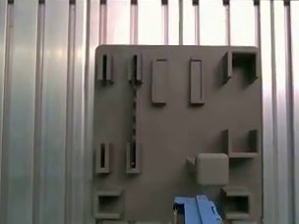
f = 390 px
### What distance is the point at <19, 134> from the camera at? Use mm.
496

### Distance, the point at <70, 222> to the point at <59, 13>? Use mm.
264

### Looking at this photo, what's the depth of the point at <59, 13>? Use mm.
510

